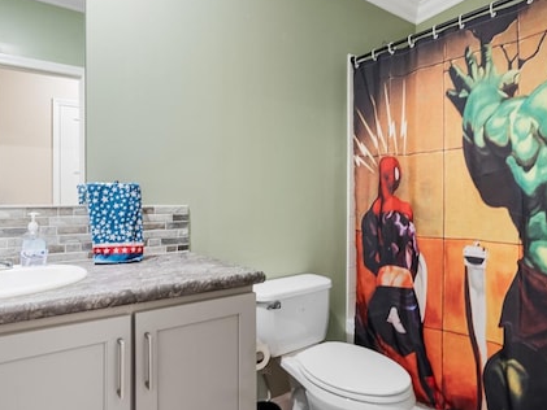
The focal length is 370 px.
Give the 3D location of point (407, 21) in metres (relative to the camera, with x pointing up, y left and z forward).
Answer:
(1.15, -0.84, 2.37)

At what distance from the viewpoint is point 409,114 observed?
71.7 inches

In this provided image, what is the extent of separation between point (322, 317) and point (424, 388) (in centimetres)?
58

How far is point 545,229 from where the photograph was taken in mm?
1370

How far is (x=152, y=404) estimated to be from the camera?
2.90 ft

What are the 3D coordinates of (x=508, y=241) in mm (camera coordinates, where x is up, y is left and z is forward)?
(-147, -919, 1469)

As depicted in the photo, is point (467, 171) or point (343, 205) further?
point (343, 205)

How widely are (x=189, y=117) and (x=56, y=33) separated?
0.53 meters

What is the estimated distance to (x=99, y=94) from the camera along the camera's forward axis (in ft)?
4.41

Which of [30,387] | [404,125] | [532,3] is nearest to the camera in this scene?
[30,387]

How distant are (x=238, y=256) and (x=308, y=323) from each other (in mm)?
448

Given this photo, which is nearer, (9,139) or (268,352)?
(9,139)

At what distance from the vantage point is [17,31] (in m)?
1.20

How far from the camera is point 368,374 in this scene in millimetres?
1365

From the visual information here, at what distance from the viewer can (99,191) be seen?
123 cm

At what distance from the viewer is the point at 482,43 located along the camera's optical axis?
155 cm

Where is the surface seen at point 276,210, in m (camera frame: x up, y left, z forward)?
(-0.03, -0.01, 1.81)

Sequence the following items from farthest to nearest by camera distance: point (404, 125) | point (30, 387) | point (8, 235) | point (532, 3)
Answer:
point (404, 125), point (532, 3), point (8, 235), point (30, 387)

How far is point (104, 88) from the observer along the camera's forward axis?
135 centimetres

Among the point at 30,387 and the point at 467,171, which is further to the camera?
the point at 467,171

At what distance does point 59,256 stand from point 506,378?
1.75 m

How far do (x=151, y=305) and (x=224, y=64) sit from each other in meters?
1.16

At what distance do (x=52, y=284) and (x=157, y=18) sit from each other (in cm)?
112
